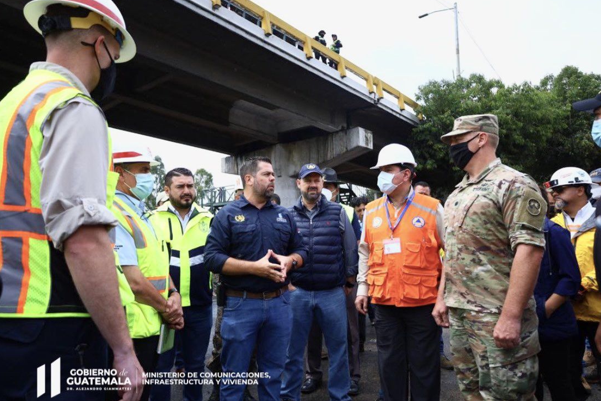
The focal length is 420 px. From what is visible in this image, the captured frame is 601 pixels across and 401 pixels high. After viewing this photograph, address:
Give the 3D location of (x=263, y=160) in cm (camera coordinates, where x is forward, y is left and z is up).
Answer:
(398, 36, 39)

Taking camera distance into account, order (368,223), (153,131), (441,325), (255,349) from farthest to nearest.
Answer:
(153,131)
(255,349)
(368,223)
(441,325)

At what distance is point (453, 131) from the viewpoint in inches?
122

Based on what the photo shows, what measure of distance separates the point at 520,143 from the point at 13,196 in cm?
1997

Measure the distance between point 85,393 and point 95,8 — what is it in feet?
4.56

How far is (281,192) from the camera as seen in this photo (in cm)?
1679

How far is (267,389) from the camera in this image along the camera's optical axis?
3.45 meters

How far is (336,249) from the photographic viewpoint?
4.53m

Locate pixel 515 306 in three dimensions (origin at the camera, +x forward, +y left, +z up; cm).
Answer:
(243, -126, -62)

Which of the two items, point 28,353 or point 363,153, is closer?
point 28,353

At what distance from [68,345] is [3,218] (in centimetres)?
46

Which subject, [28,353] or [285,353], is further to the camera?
[285,353]

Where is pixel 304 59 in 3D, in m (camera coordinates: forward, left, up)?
(12.25, -0.10, 4.15)

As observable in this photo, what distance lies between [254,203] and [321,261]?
3.48ft

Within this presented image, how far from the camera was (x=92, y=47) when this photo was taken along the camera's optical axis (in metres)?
1.63

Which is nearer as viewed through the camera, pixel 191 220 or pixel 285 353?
pixel 285 353

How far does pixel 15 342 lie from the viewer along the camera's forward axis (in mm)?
1299

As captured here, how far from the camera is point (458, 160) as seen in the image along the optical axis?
3.06 m

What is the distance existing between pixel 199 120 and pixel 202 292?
37.1 feet

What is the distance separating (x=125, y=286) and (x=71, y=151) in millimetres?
760

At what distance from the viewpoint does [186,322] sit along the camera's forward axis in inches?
166

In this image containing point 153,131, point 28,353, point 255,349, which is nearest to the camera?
point 28,353

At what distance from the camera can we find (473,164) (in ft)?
9.79
